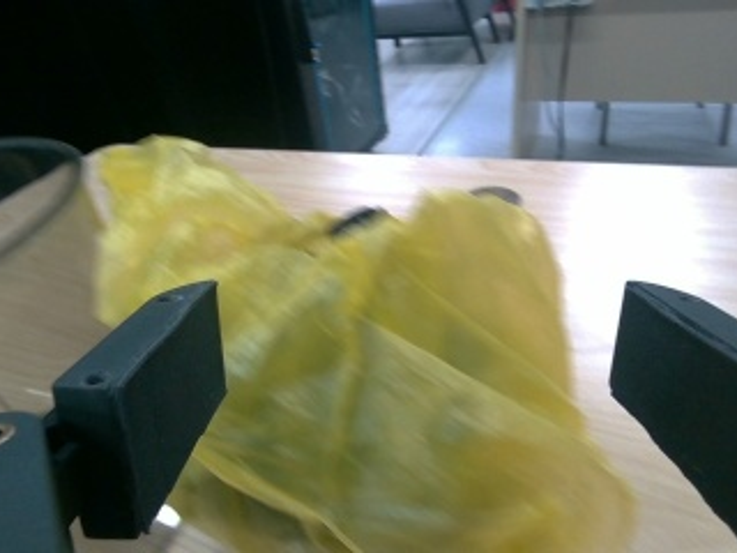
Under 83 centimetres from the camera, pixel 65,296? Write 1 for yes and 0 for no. 1
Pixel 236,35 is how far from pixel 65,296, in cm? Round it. The Euclidean distance from pixel 65,296 to pixel 236,35 measures 123 centimetres.
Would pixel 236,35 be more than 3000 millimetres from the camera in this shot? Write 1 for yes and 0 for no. 0
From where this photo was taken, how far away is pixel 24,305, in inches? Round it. Pixel 24,305 lies at roughly 16 inches from the camera.
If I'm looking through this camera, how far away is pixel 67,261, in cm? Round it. From the viewpoint of this photo, pixel 67,261 is 46 centimetres away.
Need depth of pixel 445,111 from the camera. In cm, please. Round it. Along the camera's viewing axis, pixel 445,111 is 234 centimetres out.
